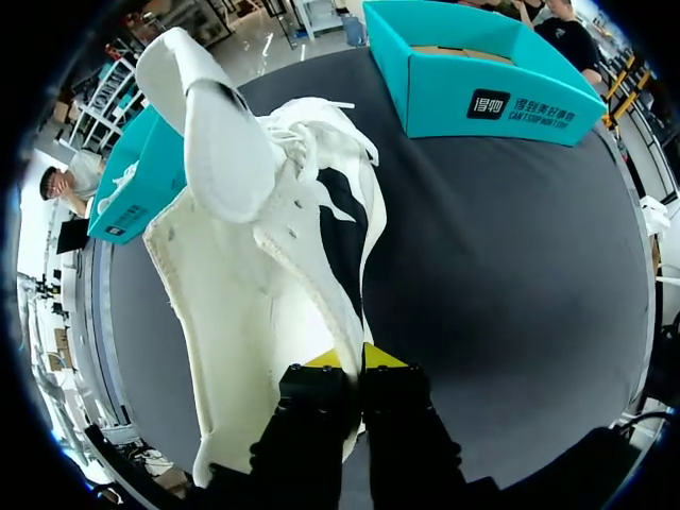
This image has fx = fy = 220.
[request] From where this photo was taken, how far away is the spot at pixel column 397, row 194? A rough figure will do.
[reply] 0.26m
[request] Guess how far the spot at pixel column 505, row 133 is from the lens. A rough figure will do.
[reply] 0.24m
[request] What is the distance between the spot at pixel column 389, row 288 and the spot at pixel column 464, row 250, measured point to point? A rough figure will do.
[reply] 0.10m
